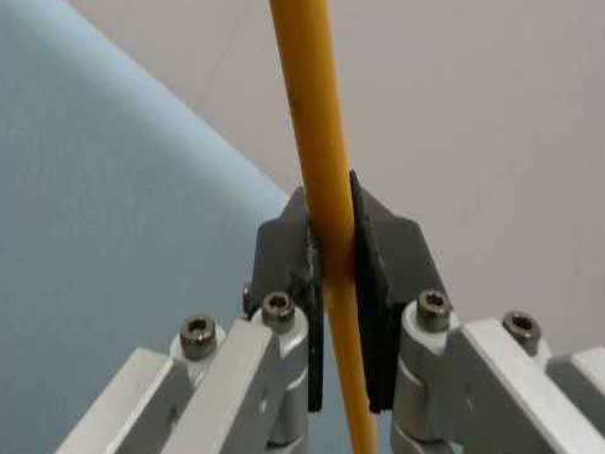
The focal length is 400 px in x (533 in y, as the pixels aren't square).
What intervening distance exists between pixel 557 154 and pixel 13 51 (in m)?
0.72

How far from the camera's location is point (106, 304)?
455 millimetres

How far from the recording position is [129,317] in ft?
1.50

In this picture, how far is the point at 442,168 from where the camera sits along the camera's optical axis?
59.6cm

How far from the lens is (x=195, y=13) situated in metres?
0.58

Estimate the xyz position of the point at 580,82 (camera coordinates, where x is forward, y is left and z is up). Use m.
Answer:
(0.585, -0.400, 0.156)

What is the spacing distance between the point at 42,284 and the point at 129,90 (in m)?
0.20

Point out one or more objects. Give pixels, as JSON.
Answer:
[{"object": "orange rod", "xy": [318, 156]}]

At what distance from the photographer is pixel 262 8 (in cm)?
57.7

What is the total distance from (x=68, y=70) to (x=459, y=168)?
0.53m

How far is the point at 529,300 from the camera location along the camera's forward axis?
61.1cm

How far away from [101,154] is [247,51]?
238mm

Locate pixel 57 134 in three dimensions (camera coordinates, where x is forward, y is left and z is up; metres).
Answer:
(0.451, 0.282, 0.079)

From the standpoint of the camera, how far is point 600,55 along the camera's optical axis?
0.58m

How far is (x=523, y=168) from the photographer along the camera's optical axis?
0.60 m
